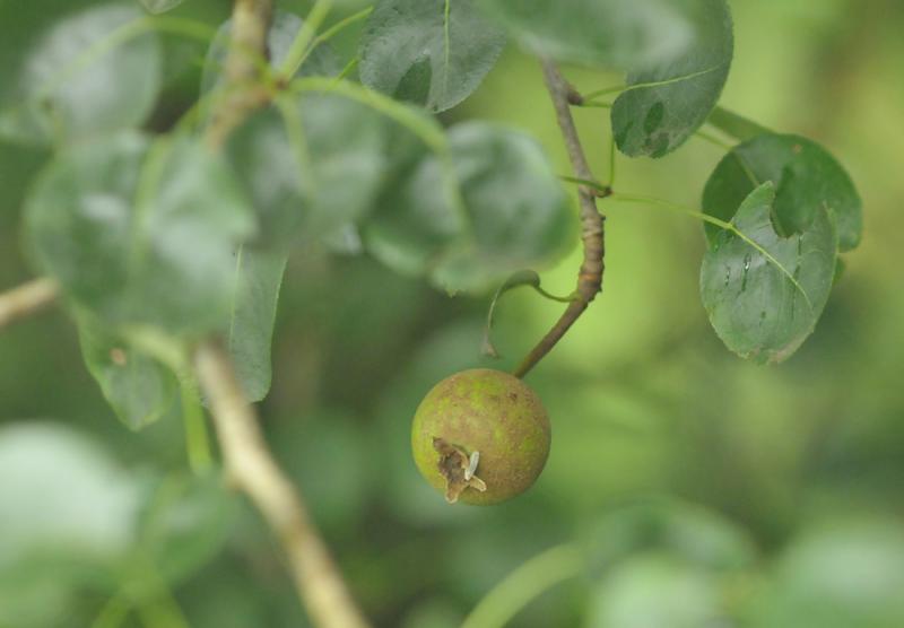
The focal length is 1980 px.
Work out whether the thin twig seen at column 587, row 220 or the green leaf seen at column 140, row 232 is the more distant one.
the thin twig
how wide would u say the thin twig seen at column 587, row 220 is
I need it in centimetres.
0.4 centimeters
How wide do my fingers need to spread to hold the green leaf seen at column 140, row 232? I need it in centimetres.
3.8 centimeters
